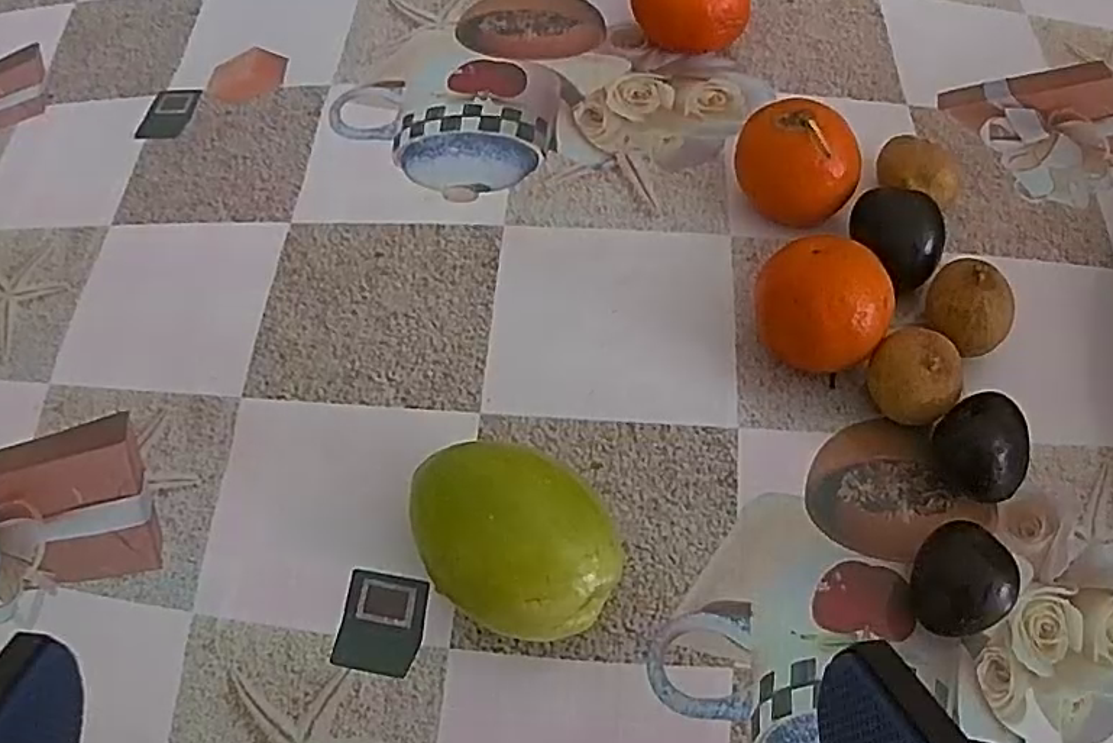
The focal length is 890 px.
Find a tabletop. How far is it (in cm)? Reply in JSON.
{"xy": [284, 288], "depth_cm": 25.5}
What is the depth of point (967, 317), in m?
0.198
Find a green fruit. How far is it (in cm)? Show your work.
Pixel: (515, 542)
Opposite edges: (431, 457), (596, 622)
Apparent size = sqrt((596 - 431)^2 + (622 - 457)^2) = 233 px
Real size ≈ 5.0 cm
Distance from the camera = focal length * real size / apparent size = 890 * 5.0 / 233 = 19.1 cm
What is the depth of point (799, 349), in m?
0.203
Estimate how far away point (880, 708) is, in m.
0.088
